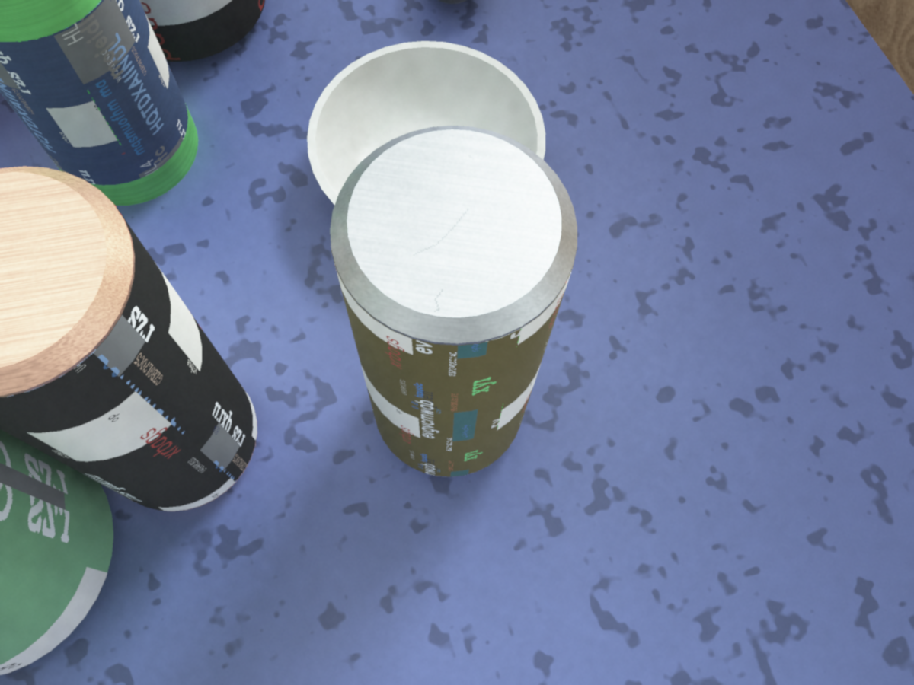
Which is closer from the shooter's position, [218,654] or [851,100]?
[218,654]

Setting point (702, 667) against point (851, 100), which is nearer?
point (702, 667)

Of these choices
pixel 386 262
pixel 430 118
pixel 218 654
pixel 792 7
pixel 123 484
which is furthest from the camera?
pixel 792 7

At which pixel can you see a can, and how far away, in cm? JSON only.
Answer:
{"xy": [452, 288], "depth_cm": 16.7}

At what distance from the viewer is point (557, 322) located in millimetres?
311

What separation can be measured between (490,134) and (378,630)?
168 millimetres

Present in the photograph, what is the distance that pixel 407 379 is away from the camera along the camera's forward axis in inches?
7.66

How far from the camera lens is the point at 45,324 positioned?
16.3cm

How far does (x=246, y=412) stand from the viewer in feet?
0.895

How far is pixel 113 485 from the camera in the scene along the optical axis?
0.785ft

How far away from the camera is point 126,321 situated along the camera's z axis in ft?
0.564

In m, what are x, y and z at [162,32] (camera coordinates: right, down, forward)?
(-0.117, -0.123, 0.328)

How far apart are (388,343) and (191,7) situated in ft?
0.695

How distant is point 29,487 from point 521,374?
0.134 meters

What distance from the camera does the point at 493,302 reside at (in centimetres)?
16.6

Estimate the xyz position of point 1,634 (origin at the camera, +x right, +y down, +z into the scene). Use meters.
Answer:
(-0.123, 0.079, 0.223)

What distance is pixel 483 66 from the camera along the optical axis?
0.324 meters

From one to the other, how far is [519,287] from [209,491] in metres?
0.151
